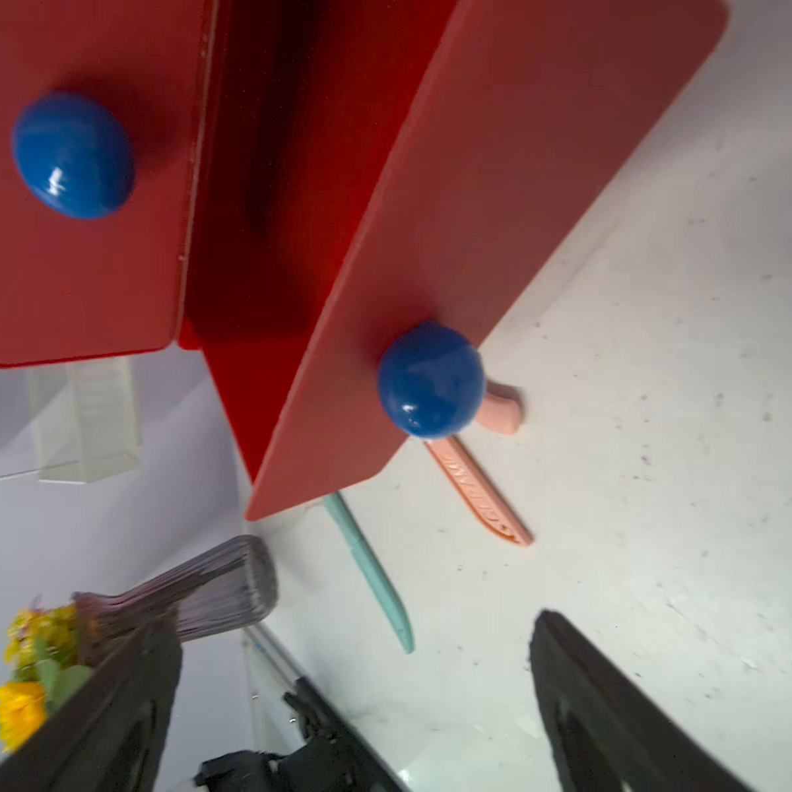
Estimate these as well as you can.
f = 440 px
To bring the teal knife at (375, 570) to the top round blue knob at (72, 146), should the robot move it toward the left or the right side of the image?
left

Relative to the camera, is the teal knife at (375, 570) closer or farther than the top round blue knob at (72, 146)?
farther

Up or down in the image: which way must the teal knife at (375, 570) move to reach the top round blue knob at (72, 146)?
up

